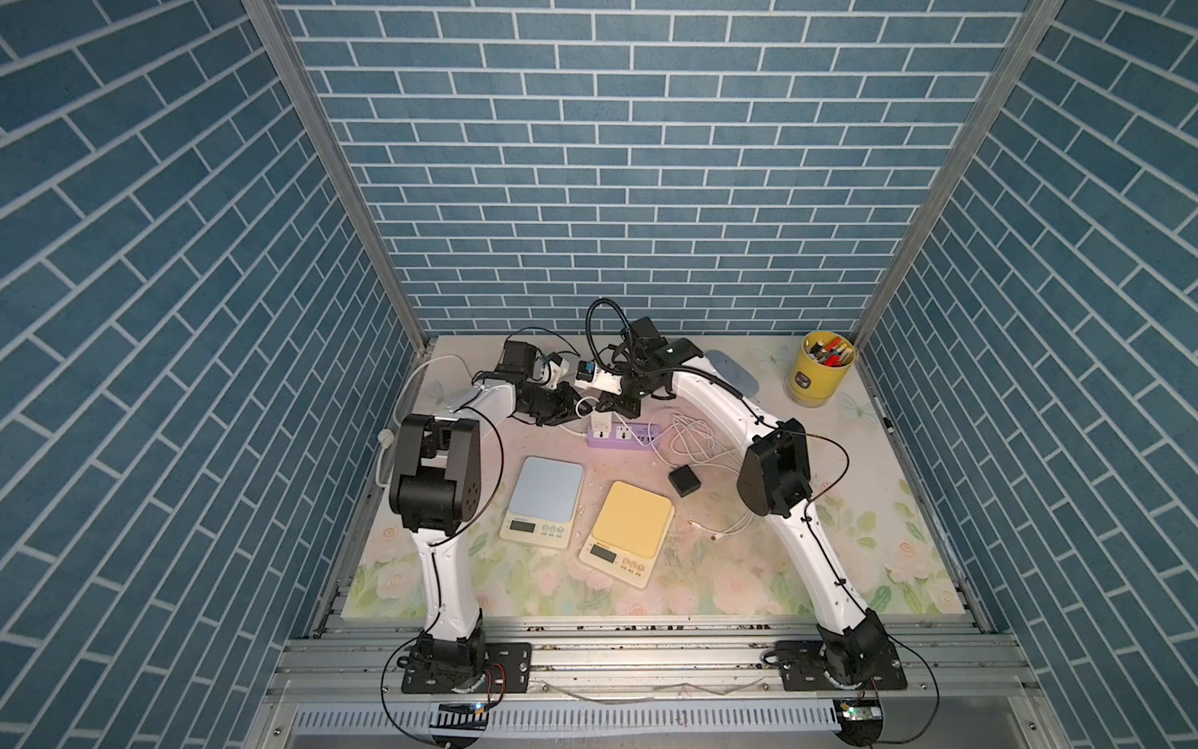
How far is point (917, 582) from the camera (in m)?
0.846
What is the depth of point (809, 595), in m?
0.688
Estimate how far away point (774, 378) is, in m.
1.154
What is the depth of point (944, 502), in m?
0.952
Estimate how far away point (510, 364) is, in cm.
83.6
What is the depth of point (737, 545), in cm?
89.0
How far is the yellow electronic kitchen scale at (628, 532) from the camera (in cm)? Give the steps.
Edge pixels: (595, 519), (661, 546)
Actual span: about 13.6 cm
Apparent span = sqrt((661 - 595)^2 + (546 - 519)^2) = 71 px
Focal length: about 460 px
Depth = focal length * actual span / apparent span = 460 * 13.6 / 71 = 88.1 cm
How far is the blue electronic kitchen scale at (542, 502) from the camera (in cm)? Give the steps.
Edge pixels: (533, 545), (551, 458)
Actual span: about 17.1 cm
Apparent span = sqrt((551 - 533)^2 + (545 - 458)^2) = 89 px
Depth = focal length * actual span / apparent span = 460 * 17.1 / 89 = 88.4 cm
